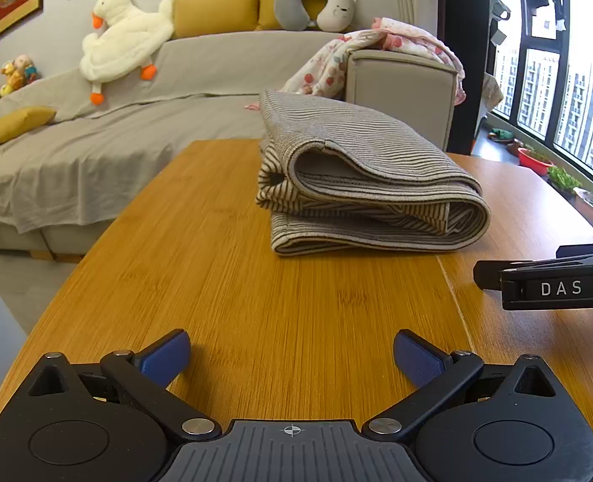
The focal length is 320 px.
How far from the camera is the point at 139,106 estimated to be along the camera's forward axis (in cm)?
104.8

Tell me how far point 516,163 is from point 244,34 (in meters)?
2.274

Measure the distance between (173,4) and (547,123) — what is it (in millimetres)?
3016

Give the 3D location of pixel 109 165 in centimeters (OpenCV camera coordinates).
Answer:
(-49.3, -20.7, 72.4)

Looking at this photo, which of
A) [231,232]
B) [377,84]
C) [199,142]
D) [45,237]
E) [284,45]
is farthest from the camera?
[284,45]

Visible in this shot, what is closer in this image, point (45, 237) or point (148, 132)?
point (148, 132)

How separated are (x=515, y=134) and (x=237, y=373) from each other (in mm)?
3460

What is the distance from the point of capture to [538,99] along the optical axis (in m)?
2.136

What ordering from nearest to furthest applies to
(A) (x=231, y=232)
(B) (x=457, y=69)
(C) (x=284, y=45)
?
(A) (x=231, y=232), (B) (x=457, y=69), (C) (x=284, y=45)

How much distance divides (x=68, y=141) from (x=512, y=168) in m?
1.183

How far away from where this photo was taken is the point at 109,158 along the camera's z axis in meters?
0.716

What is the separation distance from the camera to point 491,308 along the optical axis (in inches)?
6.82

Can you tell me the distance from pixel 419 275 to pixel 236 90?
3.896 ft

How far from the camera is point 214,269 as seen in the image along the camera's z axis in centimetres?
20.2

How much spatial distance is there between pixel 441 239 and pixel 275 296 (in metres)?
0.129

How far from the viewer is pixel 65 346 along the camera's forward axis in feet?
0.465

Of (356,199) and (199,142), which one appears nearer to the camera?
(356,199)

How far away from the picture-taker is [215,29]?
3.719 ft

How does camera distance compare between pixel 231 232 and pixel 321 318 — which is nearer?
pixel 321 318

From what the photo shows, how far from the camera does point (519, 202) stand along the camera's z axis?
0.301 meters

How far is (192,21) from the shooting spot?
1.115 metres

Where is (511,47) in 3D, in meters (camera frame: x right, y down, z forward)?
(2.299, -2.116, 2.330)

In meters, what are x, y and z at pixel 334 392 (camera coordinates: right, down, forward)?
(0.018, 0.069, 0.132)
